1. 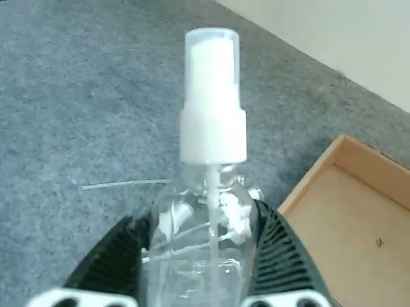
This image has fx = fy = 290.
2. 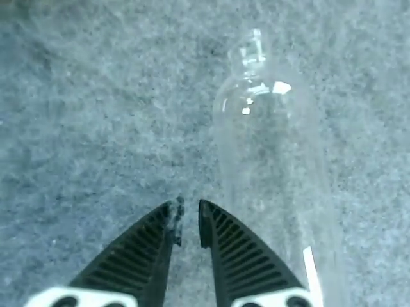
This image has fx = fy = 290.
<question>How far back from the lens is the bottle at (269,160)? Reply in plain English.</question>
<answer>The distance between the lens and the bottle at (269,160) is 139mm.</answer>
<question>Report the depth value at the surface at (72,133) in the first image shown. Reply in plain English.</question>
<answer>Looking through the camera, the surface at (72,133) in the first image shown is about 309mm away.</answer>
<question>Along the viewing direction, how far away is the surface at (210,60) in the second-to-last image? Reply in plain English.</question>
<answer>From where the picture was taken, the surface at (210,60) in the second-to-last image is about 102mm away.</answer>
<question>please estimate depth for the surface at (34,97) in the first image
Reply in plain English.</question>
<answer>The distance between the camera and the surface at (34,97) in the first image comes out to 339mm.</answer>
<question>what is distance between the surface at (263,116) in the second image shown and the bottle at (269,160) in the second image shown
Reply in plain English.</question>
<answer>Taking depth into account, the surface at (263,116) in the second image shown and the bottle at (269,160) in the second image shown are 22mm apart.</answer>
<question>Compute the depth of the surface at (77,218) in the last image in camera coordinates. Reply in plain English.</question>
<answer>The surface at (77,218) in the last image appears at a camera distance of 125mm.</answer>
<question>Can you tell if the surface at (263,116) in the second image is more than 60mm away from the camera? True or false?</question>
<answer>True.</answer>
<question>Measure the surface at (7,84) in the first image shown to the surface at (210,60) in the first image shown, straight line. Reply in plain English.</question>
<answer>Straight-line distance, the surface at (7,84) in the first image shown to the surface at (210,60) in the first image shown: 351mm.</answer>
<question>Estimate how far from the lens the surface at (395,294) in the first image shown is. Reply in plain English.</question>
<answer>From the lens, the surface at (395,294) in the first image shown is about 230mm away.</answer>
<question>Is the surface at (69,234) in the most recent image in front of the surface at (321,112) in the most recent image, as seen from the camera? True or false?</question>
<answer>True.</answer>
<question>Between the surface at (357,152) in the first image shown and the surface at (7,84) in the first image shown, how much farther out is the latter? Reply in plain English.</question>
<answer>Subtracting the depth of the surface at (357,152) in the first image shown from that of the surface at (7,84) in the first image shown gives 60mm.</answer>
